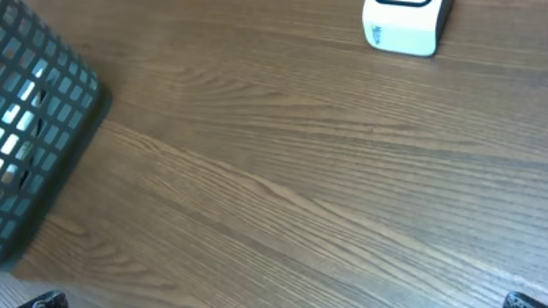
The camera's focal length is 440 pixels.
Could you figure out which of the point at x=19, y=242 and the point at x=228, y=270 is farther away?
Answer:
point at x=19, y=242
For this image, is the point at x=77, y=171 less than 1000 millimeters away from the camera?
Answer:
yes
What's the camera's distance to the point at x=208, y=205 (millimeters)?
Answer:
574
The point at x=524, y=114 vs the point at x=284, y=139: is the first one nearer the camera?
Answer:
yes
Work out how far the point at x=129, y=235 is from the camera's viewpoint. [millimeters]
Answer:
608
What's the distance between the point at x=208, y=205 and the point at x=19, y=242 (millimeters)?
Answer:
311
